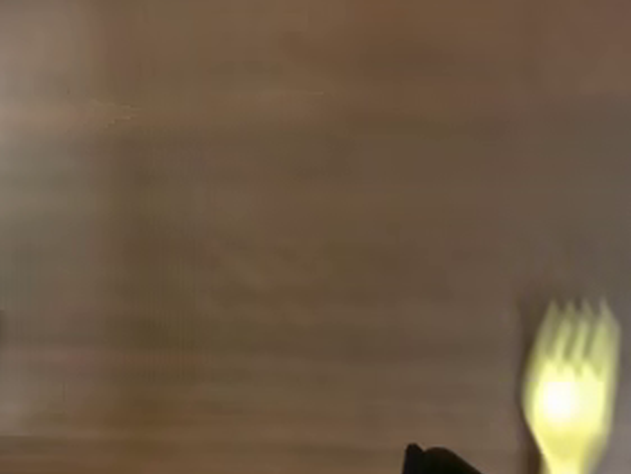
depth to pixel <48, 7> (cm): 25.5
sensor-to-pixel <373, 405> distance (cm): 27.9
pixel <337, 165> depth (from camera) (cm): 26.2
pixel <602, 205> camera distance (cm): 26.1
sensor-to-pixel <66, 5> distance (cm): 25.4
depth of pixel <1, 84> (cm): 26.1
